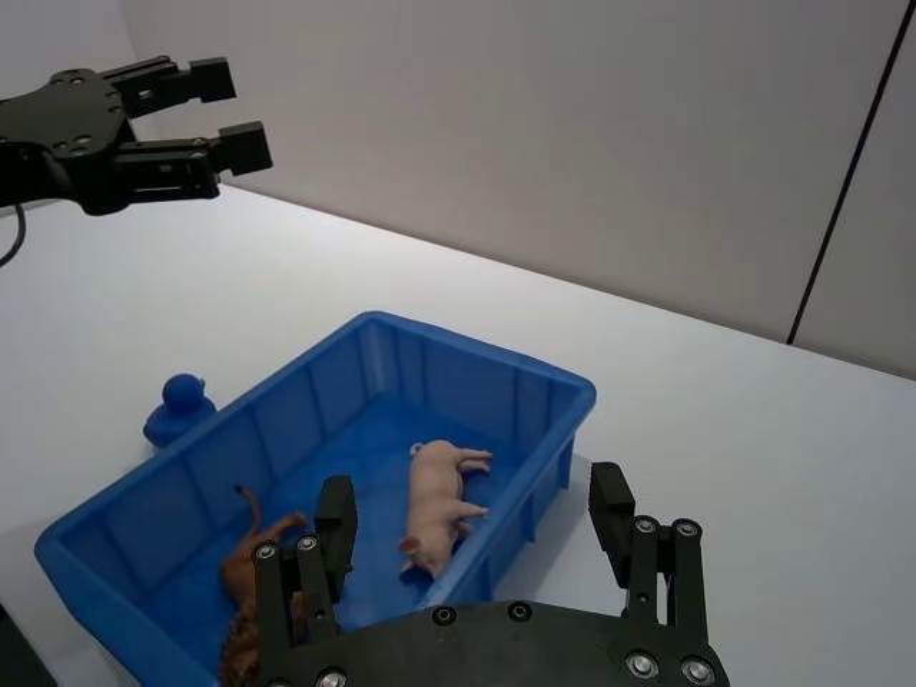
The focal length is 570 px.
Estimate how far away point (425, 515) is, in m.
0.311
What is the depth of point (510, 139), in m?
0.556
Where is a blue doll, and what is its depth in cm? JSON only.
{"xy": [179, 405], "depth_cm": 39.4}
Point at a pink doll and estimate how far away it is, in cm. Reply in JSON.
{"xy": [441, 501], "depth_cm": 31.7}
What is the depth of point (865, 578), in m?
0.302
